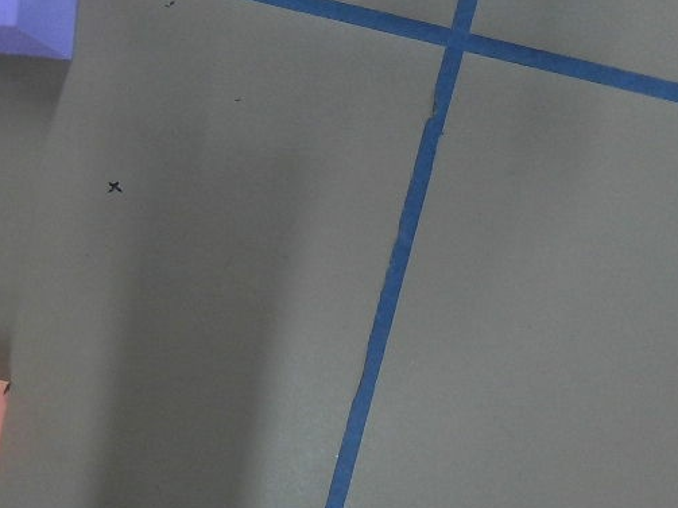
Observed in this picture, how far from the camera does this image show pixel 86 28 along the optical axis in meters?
0.34

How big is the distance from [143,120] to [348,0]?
13.2 centimetres

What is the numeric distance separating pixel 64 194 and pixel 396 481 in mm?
249

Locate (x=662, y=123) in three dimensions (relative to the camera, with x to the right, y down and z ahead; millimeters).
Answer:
(177, -72, 345)

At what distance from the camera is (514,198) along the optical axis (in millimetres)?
348

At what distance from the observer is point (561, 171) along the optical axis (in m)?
0.35

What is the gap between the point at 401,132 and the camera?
34.6 cm

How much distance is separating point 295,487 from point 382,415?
0.06m

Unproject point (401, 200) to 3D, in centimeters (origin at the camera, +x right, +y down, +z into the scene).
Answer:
(3.4, -3.0, 34.8)

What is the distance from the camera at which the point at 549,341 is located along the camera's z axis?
0.35 meters

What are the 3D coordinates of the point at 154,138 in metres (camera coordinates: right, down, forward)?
(-0.104, -0.065, 0.347)

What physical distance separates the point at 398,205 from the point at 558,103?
104 millimetres

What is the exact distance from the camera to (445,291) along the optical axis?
1.149 ft

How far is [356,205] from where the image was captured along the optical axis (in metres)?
0.35

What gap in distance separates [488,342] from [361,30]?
0.615 feet

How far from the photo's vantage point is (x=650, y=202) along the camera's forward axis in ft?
1.14

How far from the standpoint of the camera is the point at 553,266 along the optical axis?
0.35m

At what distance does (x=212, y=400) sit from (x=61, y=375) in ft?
0.29
